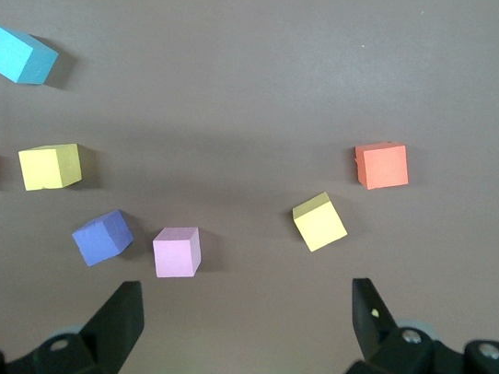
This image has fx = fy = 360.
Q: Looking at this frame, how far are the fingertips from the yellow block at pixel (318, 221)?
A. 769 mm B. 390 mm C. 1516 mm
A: B. 390 mm
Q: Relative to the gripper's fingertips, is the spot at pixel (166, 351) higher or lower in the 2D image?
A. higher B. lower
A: B. lower
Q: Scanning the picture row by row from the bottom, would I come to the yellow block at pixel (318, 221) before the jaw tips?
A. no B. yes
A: A. no
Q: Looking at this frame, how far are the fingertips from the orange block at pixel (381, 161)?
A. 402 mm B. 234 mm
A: A. 402 mm
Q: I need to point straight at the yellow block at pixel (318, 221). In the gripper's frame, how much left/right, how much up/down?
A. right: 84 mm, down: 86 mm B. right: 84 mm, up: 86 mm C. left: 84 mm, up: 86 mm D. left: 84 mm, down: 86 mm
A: A. right: 84 mm, down: 86 mm
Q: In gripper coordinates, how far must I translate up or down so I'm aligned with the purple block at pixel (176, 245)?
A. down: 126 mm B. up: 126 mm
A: A. down: 126 mm
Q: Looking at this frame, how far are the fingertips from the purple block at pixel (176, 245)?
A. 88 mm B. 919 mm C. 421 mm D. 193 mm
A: C. 421 mm
